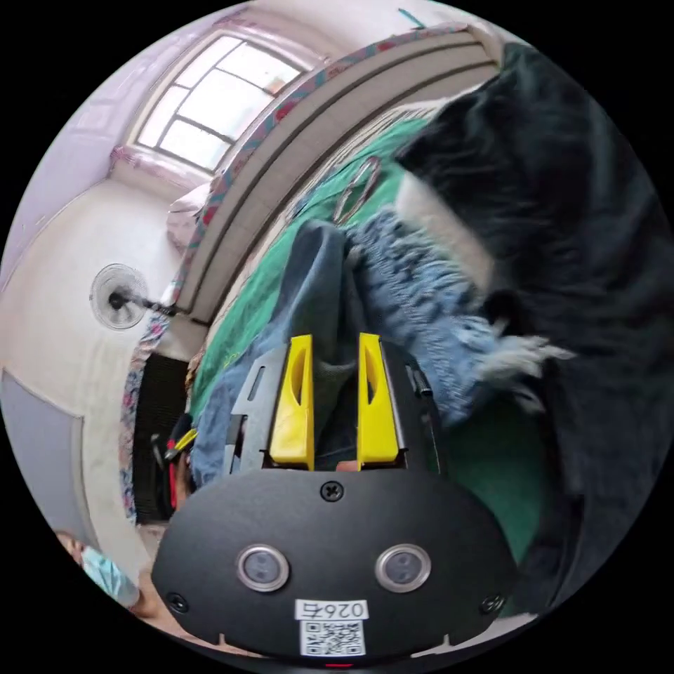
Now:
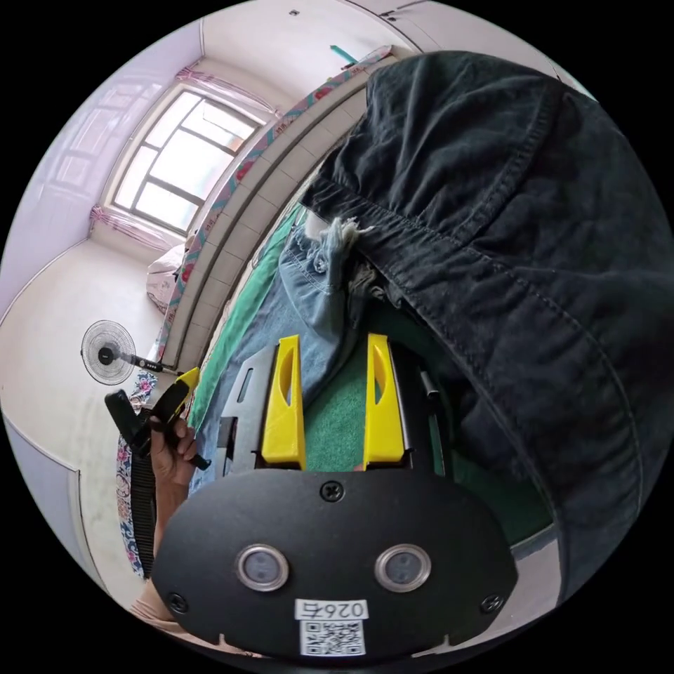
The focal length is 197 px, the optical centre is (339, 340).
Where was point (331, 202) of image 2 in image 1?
[473, 184]
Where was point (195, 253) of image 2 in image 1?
[220, 196]
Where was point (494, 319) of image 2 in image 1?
moved
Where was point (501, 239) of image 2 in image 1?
moved
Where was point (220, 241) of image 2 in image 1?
[249, 184]
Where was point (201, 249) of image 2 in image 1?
[226, 192]
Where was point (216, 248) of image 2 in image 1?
[244, 192]
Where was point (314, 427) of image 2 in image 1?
hidden
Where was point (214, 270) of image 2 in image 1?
[239, 215]
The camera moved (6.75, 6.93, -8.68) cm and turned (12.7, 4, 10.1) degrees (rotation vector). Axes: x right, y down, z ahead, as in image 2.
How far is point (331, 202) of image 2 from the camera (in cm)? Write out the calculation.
Match in image 1: (473, 184)
Lens distortion: too large to triangulate
Depth ≈ 19.2 cm
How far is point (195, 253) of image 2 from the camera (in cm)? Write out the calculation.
Match in image 1: (220, 196)
Lens distortion: too large to triangulate
Depth ≈ 107.1 cm
